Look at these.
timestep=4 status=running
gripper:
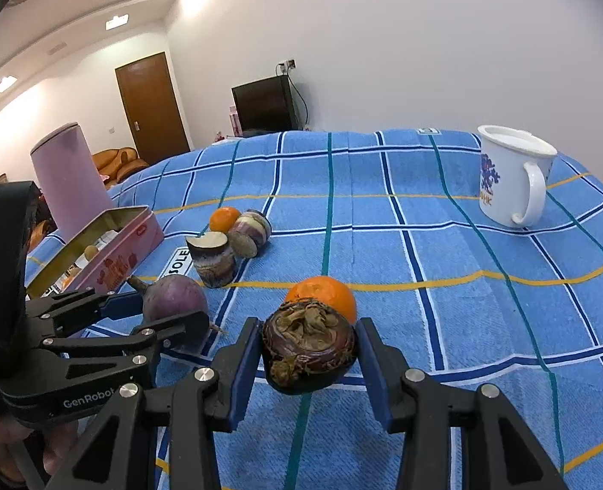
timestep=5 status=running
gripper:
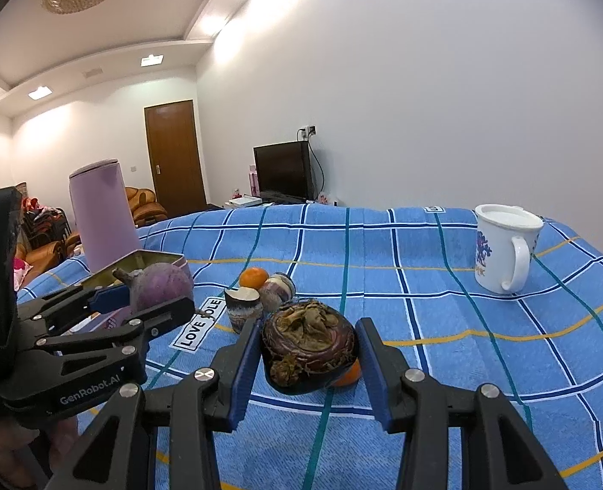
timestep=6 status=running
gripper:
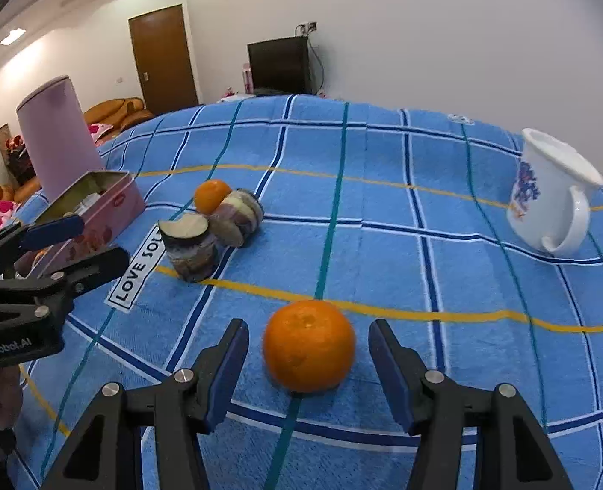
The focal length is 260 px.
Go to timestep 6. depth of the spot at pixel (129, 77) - 2.738 m.
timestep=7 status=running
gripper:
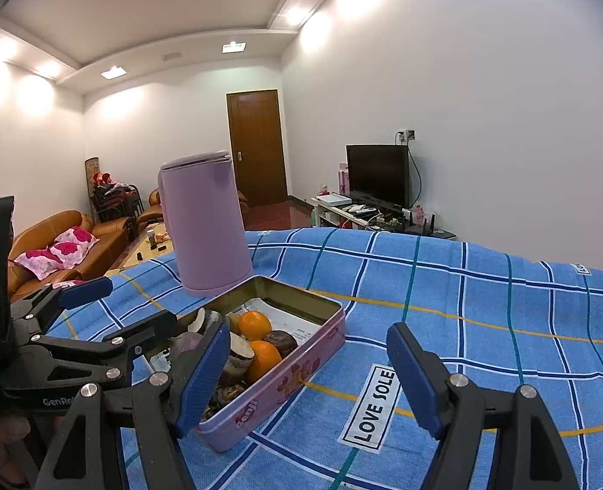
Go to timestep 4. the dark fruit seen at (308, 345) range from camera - 0.100 m.
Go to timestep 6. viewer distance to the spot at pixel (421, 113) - 0.278 m.
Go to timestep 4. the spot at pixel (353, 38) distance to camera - 1.103 m.
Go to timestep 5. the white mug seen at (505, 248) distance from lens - 0.238 m.
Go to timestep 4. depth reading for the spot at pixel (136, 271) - 0.268 m.
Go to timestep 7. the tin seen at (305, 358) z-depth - 0.231 m.
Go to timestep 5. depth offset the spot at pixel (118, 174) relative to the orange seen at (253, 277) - 0.098 m.
